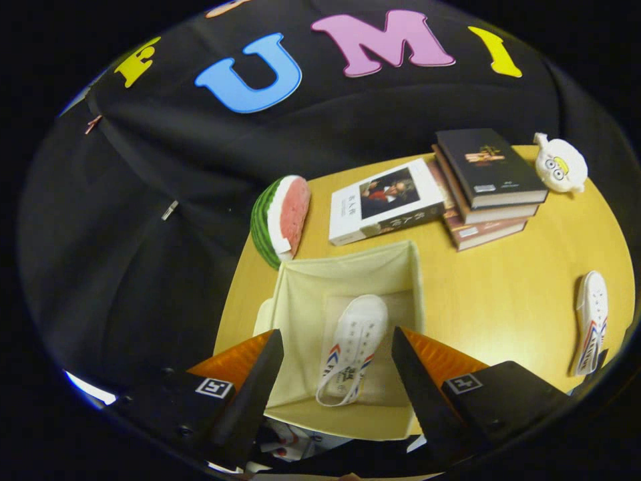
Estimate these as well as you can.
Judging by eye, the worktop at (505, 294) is 28 centimetres from the camera.
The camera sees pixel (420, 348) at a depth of 10 centimetres.
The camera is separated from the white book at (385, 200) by 47 centimetres.
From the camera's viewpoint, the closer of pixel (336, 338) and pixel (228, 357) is pixel (228, 357).
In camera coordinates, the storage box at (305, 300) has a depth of 37 centimetres.
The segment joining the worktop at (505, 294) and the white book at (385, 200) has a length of 34 centimetres.
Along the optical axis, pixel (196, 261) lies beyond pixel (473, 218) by 54 centimetres.
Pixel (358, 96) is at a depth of 53 centimetres.
